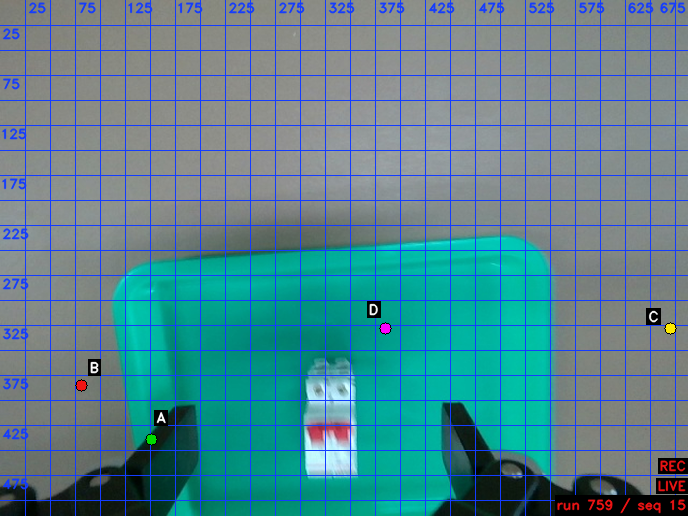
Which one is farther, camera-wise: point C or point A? point C
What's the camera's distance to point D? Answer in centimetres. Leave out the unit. 33.8
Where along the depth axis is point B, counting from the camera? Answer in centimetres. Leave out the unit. 34.6
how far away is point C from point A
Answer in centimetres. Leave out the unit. 38.8
